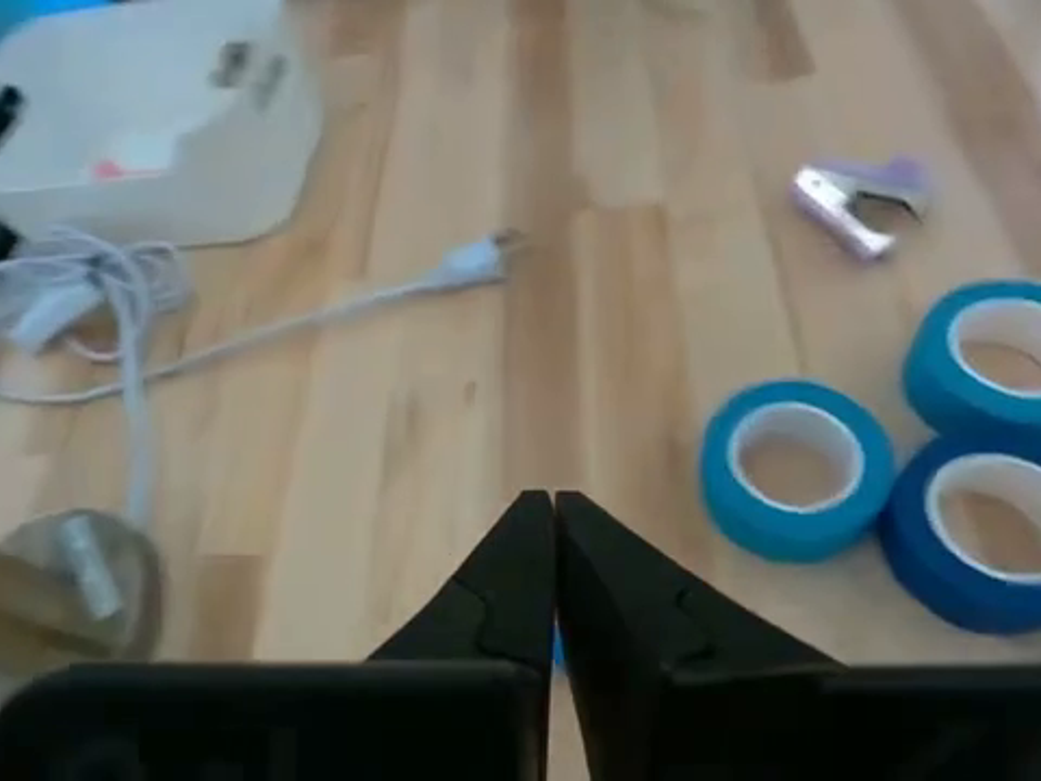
Does the blue tape roll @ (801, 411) appear somewhere other than left of the photo's centre? yes
If a hook dragged the white bin @ (150, 144) horizontally until it lined up with the picture's centre, would it move right or left? right
With pixel columns counted from the left edge, is the centre column minus the white bin @ (150, 144)'s column positive or negative? positive
Where should a robot be, right or left of the blue tape roll, to push it away from the side edge of the picture it's nearest? right
